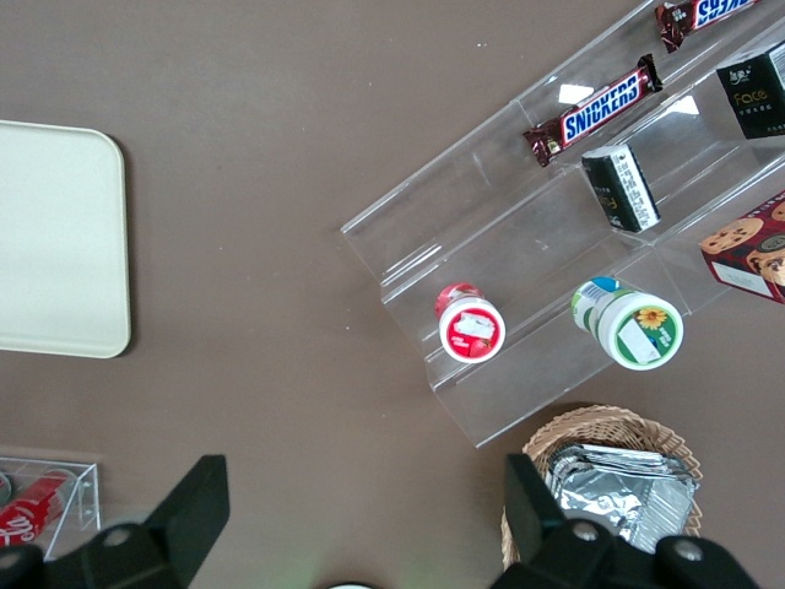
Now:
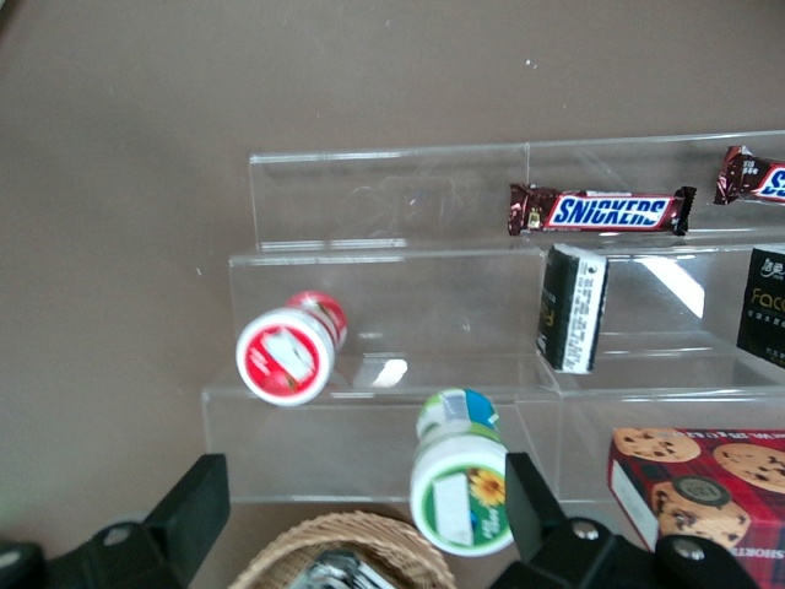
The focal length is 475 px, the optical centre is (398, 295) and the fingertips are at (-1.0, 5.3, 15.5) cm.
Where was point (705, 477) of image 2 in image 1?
[775, 233]
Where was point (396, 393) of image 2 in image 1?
[546, 311]
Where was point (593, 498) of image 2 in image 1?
[713, 296]
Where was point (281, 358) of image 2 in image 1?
[472, 332]
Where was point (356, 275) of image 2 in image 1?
[466, 258]
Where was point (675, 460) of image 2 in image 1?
[750, 236]
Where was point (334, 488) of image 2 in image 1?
[546, 393]
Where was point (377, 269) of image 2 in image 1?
[477, 244]
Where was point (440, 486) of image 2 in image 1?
[623, 334]
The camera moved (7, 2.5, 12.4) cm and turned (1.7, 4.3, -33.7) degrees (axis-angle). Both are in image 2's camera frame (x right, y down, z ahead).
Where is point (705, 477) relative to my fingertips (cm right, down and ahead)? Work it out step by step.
In image 1: (775, 233)
Lens distortion: small
With the camera's turn undone = (775, 233) rotated by (-1.7, -4.3, 33.7) degrees = (692, 448)
Parallax in y = 448 - 477 = -29 px
Pixels from centre = 448 - 295 = 153 px
Depth = (focal length · move down - pixels from centre · move ahead) / parallax = (475 · 2.5 - 153 · 12.4) / (-29) = (1187.5 - 1897.2) / (-29) = -709.7 / (-29) = 24.5 cm
Right of the camera ≈ 16.1 cm
Down from the camera ≈ 9.6 cm
Offset = (right, down, depth) - fingertips = (16.1, 9.6, 24.5) - (-1.0, 5.3, 15.5) = (17.1, 4.3, 9.0) cm
Would closing now pinch that exact spot? no
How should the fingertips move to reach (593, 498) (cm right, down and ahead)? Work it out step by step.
In image 1: (713, 296)
Lens distortion: small
With the camera's turn undone = (713, 296) rotated by (-1.7, -4.3, 33.7) degrees = (613, 467)
Parallax in y = 467 - 498 = -31 px
Pixels from centre = 467 - 295 = 172 px
Depth = (focal length · move down - pixels from centre · move ahead) / parallax = (475 · 2.5 - 172 · 12.4) / (-31) = (1187.5 - 2132.8) / (-31) = -945.3 / (-31) = 30.5 cm
Right of the camera ≈ 12.7 cm
Down from the camera ≈ 13.3 cm
Offset = (right, down, depth) - fingertips = (12.7, 13.3, 30.5) - (-1.0, 5.3, 15.5) = (13.7, 8.0, 15.0) cm
Would closing now pinch that exact spot? no
